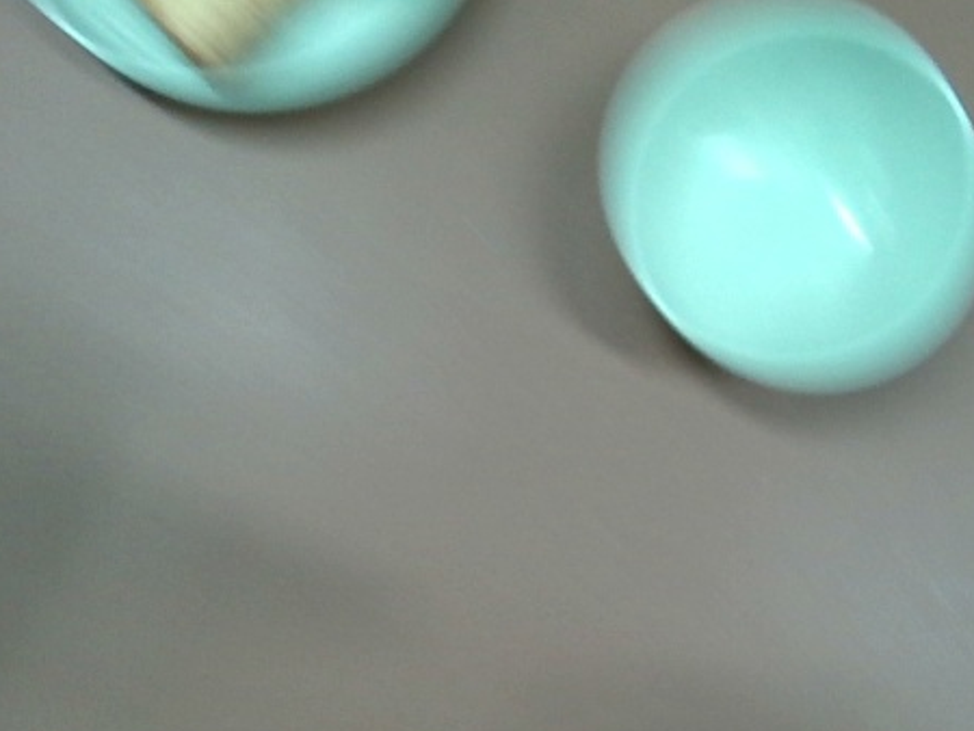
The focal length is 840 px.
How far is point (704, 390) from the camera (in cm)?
34.9
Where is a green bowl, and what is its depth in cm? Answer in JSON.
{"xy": [799, 195], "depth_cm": 33.8}
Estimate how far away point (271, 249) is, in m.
0.346
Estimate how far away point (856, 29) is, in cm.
30.9
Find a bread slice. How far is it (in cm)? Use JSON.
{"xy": [217, 7], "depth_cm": 32.4}
